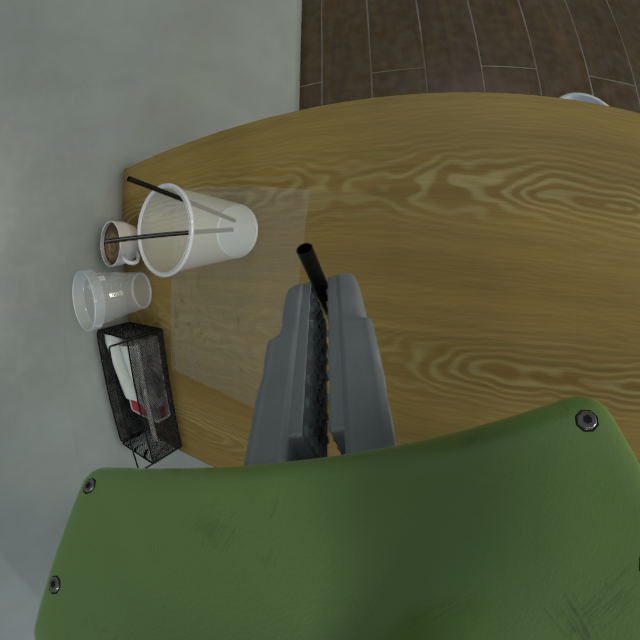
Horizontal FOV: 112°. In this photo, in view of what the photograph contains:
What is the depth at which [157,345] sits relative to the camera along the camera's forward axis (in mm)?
549

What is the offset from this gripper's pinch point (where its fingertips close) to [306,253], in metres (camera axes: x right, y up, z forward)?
(-0.007, 0.005, -0.039)

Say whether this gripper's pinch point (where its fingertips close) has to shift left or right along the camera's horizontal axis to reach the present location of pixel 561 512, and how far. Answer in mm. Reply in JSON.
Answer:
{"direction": "right", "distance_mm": 28}

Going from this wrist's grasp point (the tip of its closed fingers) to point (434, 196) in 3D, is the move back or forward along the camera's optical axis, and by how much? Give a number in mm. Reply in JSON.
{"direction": "forward", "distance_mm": 173}

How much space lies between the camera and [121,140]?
20.52 inches

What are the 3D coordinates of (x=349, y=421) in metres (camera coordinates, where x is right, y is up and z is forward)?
(0.006, -0.021, 0.066)

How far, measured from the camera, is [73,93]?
0.388m

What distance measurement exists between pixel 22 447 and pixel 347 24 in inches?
65.60

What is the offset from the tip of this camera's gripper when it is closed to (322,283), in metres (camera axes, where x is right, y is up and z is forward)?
(-0.002, -0.004, -0.026)

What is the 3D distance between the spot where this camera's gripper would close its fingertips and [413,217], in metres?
0.232

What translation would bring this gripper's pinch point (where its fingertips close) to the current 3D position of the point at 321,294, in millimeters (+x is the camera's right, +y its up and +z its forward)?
(-2, -8, -21)

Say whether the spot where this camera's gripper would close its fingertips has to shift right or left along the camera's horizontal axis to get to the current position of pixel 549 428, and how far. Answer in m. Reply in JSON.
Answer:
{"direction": "right", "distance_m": 0.031}

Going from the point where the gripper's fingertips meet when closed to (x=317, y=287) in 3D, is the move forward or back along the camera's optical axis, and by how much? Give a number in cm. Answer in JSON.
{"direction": "back", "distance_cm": 2.5}

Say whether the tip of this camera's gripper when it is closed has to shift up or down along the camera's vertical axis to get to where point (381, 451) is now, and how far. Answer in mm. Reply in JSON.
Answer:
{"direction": "down", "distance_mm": 38}

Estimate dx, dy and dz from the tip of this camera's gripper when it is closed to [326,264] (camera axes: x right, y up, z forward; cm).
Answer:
(0.5, 5.0, 24.5)

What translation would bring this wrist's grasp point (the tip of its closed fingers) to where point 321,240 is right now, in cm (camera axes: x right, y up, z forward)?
(-0.1, 7.9, 24.1)

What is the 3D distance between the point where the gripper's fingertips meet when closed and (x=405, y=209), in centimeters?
23.4

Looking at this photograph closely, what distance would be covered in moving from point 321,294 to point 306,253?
2.2cm

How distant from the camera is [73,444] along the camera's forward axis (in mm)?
492
